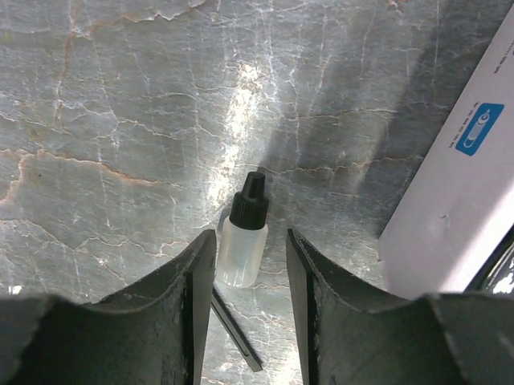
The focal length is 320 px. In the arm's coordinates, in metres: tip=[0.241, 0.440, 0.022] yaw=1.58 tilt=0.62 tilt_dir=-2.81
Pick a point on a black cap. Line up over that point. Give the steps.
Black cap: at (249, 212)
Spot straight below the gripper: (251, 236)
Gap right in the picture ≈ 0.001 m
Gap up in the picture ≈ 0.015 m
Picture right, in the arm's axes = (cos(yaw), sin(yaw)) = (cos(1.58), sin(1.58)) = (-0.009, 1.000)
Picture up, in the arm's axes = (-sin(yaw), cos(yaw)) = (-1.000, -0.009)
Move = gap right * picture right + gap up * picture up = 0.001 * (-0.009, 1.000) + 0.015 * (-1.000, -0.009) = (-0.015, 0.001) m
Goal = tip + move = (0.241, 0.440) + (-0.015, 0.001) = (0.226, 0.441) m
Length of the move = sqrt((-0.015)^2 + 0.001^2) = 0.015 m
Lined up to begin with (within 0.02 m)? 0.015 < 0.02, so yes
